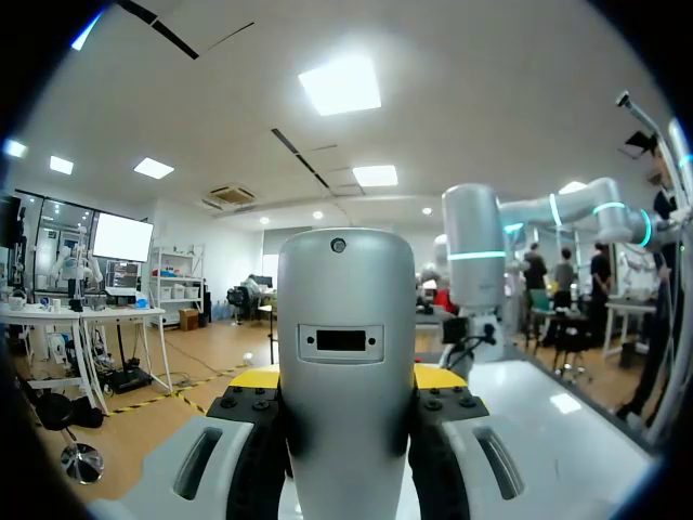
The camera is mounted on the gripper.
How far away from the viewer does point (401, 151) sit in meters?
about 2.57 meters

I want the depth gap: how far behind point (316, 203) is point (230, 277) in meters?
about 0.81 meters

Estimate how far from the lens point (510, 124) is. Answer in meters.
about 1.63 meters

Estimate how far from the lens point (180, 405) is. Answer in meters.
about 1.17 meters

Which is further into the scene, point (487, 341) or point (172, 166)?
point (172, 166)

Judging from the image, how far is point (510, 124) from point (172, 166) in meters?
about 4.35 meters

